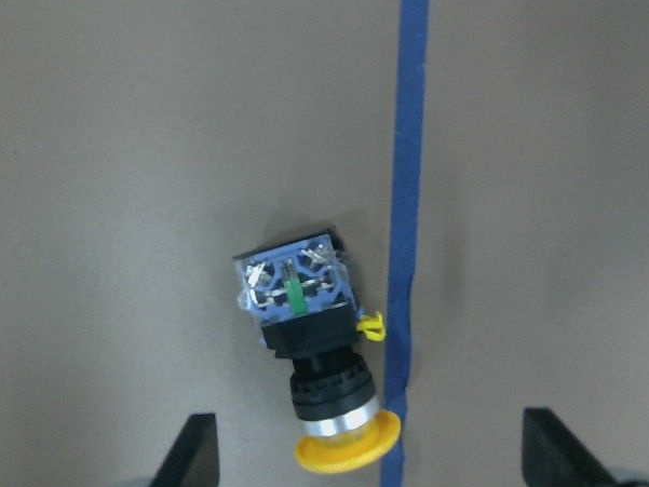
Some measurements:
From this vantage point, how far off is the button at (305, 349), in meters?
0.162
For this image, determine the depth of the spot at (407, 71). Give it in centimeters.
17.4
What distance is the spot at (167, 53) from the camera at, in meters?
0.181
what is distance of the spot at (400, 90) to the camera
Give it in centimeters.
17.5
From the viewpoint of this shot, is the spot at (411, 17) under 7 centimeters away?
No
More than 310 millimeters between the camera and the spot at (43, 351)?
No
